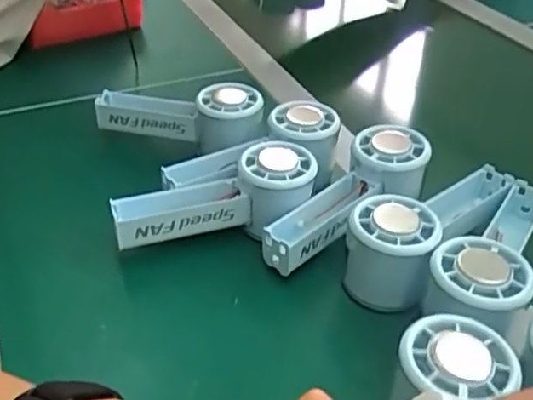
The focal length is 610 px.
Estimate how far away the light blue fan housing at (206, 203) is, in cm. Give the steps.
Edge pixels: (117, 244), (318, 166)
True size ~ 16.0 cm
Size in pixels = sqrt((318 - 117)**2 + (244 - 166)**2) = 216 px
Depth = focal length * true size / size in pixels = 610 * 16.0 / 216 = 45.2 cm
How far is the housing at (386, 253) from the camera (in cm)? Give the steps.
Edge pixels: (390, 194), (390, 312)
True size ~ 8.0 cm
Size in pixels = 312 - 194 = 118 px
Depth = focal length * true size / size in pixels = 610 * 8.0 / 118 = 41.4 cm
